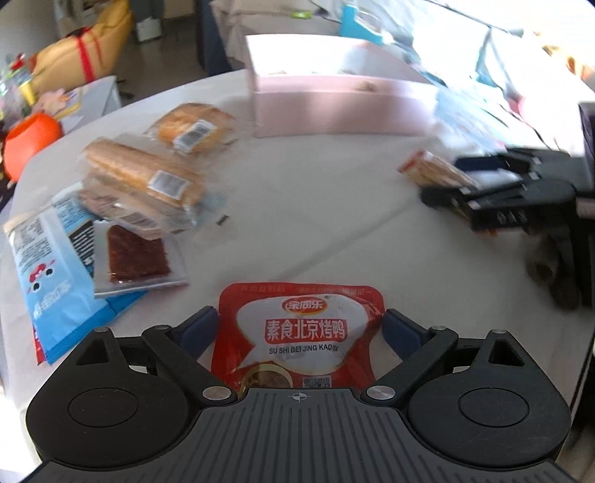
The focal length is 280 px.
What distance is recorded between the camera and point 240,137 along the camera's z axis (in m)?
0.260

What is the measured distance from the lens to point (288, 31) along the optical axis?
914mm

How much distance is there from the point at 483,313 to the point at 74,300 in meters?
0.272

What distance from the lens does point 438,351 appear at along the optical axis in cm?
7.5

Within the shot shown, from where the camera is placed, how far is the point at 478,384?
55mm

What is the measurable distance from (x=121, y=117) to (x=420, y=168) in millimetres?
366

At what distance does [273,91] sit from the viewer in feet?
0.728

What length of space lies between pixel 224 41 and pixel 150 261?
5.952 ft

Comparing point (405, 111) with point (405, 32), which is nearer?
point (405, 111)

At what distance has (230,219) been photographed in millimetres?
196

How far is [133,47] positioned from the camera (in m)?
2.422

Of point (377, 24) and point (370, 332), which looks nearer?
point (370, 332)

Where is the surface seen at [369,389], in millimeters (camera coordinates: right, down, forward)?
(18, 36, 62)

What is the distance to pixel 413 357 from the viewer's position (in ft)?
0.242

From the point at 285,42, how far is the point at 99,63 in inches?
61.04

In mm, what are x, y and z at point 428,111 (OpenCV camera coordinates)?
(147, -150, 263)

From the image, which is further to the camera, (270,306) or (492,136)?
(492,136)

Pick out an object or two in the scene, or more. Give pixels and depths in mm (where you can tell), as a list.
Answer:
- blue bag (55,267)
- dried-meat packet (136,256): 155 mm
- wafer packet (433,171): 222 mm
- round bun (194,127): 213 mm
- red snack pouch (299,332): 125 mm
